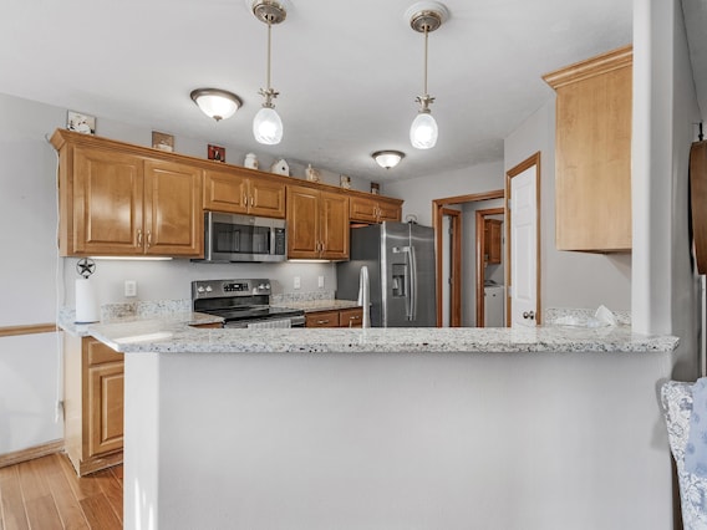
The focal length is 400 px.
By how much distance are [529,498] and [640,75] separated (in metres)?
1.48

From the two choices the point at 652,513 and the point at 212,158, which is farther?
the point at 212,158

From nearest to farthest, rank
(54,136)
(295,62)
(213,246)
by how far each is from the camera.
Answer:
(295,62) → (54,136) → (213,246)

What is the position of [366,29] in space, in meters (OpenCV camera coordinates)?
(0.07, -1.13, 1.92)

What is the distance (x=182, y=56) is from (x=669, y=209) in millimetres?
2355

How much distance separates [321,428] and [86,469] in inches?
85.3

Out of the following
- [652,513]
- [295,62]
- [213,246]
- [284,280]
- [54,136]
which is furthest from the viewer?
[284,280]

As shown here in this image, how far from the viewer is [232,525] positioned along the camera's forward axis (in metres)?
1.32

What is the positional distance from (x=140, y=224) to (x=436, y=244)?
3.13 m

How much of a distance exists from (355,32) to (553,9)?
0.90m

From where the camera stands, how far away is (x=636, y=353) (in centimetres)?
126

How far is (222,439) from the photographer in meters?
1.32

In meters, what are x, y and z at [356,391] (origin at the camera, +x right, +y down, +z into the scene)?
(0.01, 0.42, 1.32)

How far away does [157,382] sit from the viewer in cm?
131

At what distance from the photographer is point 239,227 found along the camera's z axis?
350 cm

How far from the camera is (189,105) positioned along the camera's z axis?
9.31 feet

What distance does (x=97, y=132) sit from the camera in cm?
306

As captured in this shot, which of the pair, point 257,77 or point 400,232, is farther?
point 400,232

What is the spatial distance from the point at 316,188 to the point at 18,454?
3094 millimetres

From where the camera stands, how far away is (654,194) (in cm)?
131

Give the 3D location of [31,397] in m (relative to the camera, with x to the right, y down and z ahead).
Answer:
(-2.20, 0.91, 2.83)

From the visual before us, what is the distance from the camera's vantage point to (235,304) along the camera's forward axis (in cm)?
379
